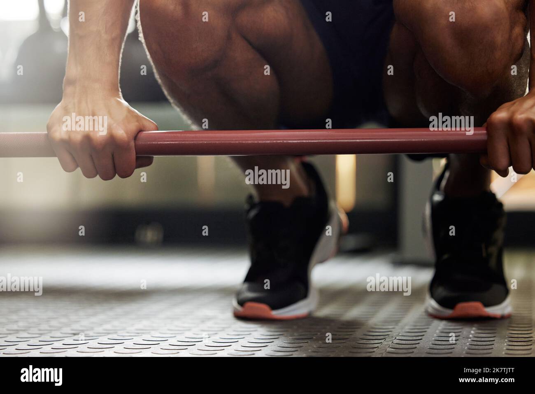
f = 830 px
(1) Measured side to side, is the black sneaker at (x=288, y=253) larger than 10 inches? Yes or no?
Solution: no
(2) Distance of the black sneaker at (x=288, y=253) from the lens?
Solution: Roughly 42.3 inches from the viewpoint.
